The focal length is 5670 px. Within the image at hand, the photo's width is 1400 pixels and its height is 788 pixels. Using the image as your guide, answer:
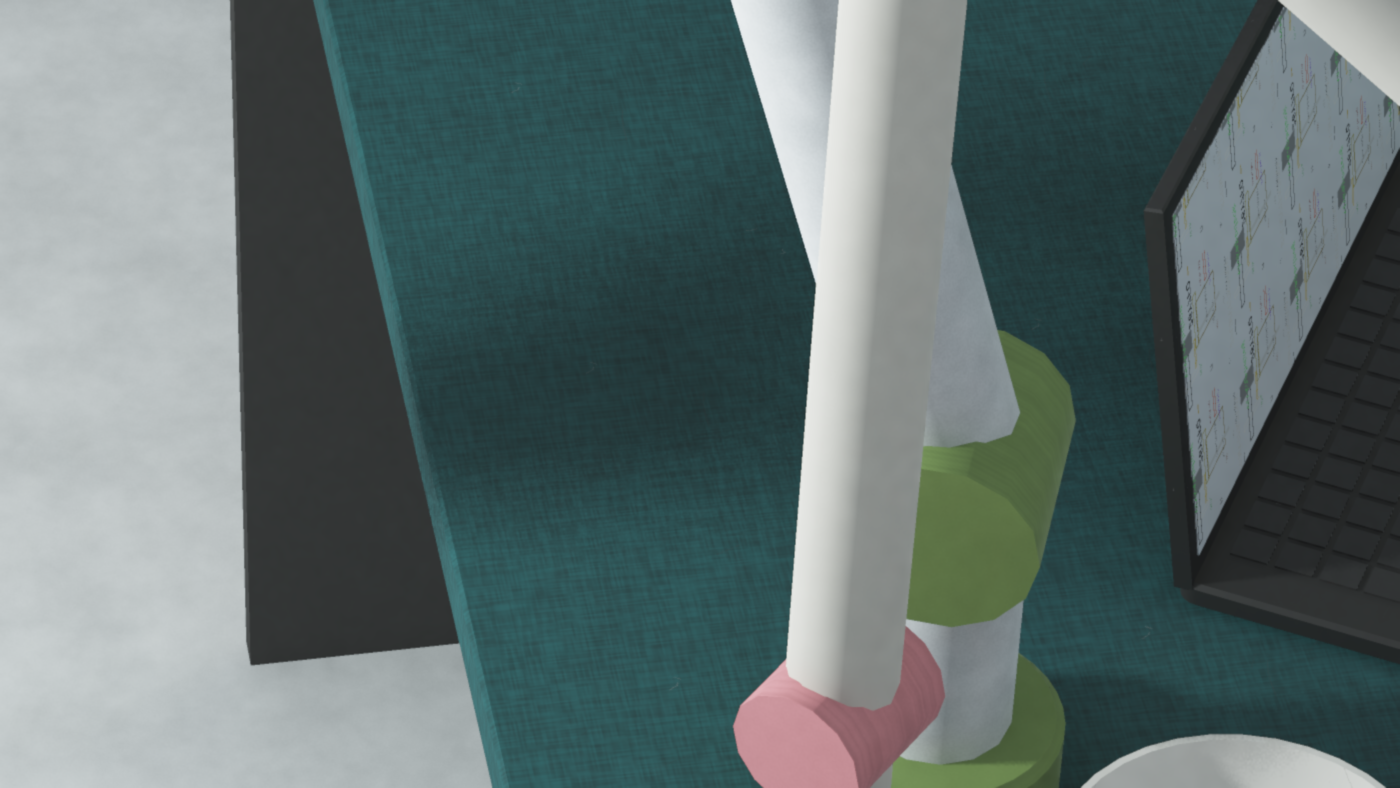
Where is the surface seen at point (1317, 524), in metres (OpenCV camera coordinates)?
(0.254, 0.054, 2.338)

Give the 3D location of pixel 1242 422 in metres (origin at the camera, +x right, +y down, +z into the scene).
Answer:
(0.224, 0.012, 2.342)

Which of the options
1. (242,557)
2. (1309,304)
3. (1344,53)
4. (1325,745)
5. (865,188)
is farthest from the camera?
(242,557)

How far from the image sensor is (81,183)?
3.586 meters

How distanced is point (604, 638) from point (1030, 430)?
25.5 centimetres

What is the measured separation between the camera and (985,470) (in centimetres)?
208.5

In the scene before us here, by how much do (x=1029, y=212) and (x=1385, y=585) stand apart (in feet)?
0.930

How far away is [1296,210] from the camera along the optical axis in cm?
237.2

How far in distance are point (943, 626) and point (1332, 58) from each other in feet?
1.237

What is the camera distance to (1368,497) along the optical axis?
2353mm

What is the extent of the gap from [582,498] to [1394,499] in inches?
13.25

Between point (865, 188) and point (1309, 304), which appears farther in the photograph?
point (1309, 304)

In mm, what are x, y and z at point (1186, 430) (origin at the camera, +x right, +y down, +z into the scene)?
(195, 15, 2269)

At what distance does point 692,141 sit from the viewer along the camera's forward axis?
8.317ft

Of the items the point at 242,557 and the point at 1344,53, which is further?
the point at 242,557

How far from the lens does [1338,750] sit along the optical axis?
225.8 cm

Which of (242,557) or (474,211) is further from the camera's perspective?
(242,557)

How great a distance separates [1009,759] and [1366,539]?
0.723ft

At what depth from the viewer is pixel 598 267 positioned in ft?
8.094

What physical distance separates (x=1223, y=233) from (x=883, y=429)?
40.8cm

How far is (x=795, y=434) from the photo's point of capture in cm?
238.9

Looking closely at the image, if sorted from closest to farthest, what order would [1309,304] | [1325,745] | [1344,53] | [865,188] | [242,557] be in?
[1344,53], [865,188], [1325,745], [1309,304], [242,557]

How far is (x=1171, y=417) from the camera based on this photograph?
7.408ft
